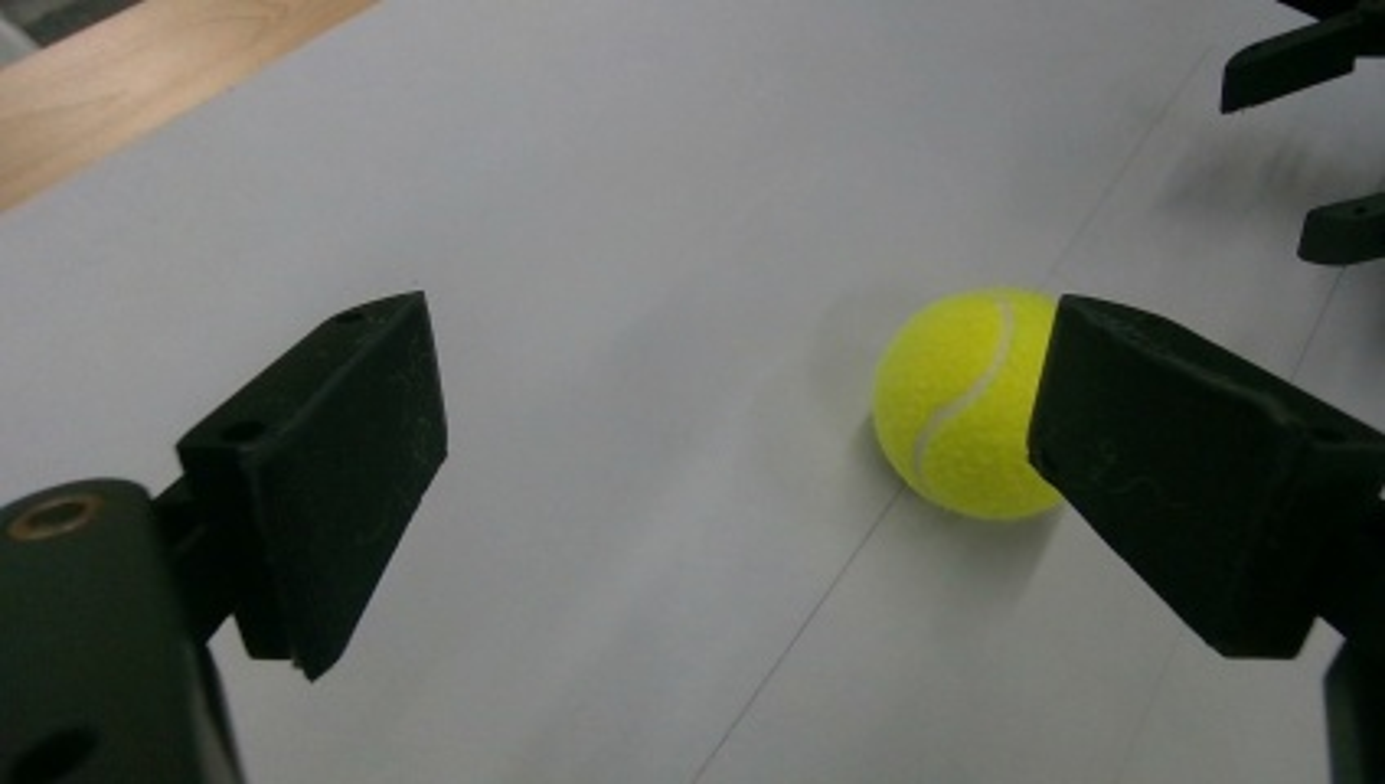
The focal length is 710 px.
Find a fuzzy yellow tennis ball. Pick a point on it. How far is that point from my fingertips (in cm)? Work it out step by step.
Where the fingertips would meet: pixel (723, 361), depth ≈ 10.8 cm
Fuzzy yellow tennis ball: pixel (958, 370), depth ≈ 18.3 cm
Forward = object depth − fingertip depth = 18.3 − 10.8 = 7.5 cm
Right of the fingertips ≈ 6.4 cm
Down from the fingertips ≈ -0.1 cm
Distance = √(forward² + right² + down²) = √(7.5² + 6.4² + (-0.1)²) = 9.9 cm
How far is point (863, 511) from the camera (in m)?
0.224
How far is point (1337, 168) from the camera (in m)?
0.319
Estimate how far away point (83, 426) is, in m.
0.216
